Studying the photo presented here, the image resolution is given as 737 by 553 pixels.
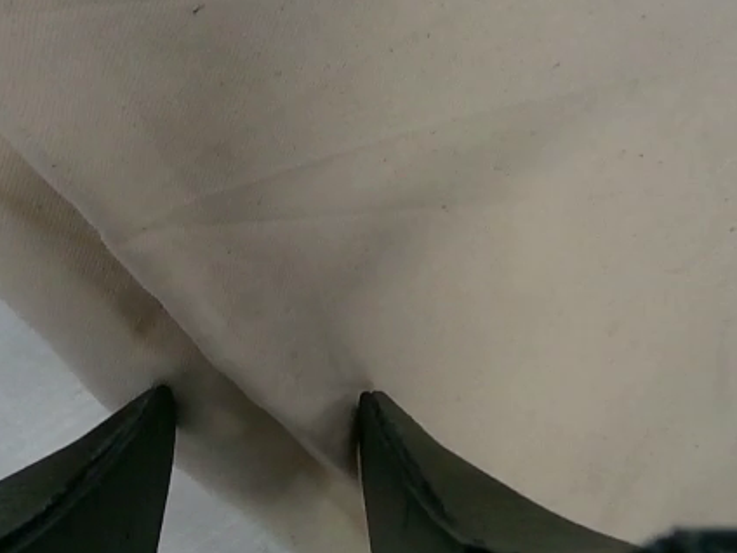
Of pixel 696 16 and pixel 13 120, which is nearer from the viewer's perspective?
pixel 13 120

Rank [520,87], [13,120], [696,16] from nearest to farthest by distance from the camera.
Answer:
[13,120] < [520,87] < [696,16]

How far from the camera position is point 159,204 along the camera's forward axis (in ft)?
0.531

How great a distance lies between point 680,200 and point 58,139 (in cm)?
19.5

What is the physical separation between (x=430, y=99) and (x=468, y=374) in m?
0.081

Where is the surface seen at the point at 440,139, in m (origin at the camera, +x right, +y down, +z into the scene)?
(0.019, -0.037, 0.194)

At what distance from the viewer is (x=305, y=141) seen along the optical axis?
0.591ft

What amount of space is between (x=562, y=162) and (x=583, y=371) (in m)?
0.068

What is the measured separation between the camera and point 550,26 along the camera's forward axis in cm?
20.2

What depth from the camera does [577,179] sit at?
0.221 m

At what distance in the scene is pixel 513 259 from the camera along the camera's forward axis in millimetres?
214

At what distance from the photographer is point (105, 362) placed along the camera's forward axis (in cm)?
16.4

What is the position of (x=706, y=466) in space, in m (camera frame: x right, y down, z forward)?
(0.125, 0.071, 0.262)

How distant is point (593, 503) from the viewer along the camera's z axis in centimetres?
24.0

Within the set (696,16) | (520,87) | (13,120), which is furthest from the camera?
(696,16)

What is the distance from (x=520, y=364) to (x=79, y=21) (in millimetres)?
157

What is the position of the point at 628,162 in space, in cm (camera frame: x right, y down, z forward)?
(8.1, -3.5, 22.8)

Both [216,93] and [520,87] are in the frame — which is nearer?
[216,93]

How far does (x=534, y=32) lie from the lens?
20.0 centimetres

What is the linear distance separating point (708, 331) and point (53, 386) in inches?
8.67

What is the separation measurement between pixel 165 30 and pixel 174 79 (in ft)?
0.037

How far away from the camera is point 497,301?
0.212 m

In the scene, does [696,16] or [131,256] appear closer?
[131,256]
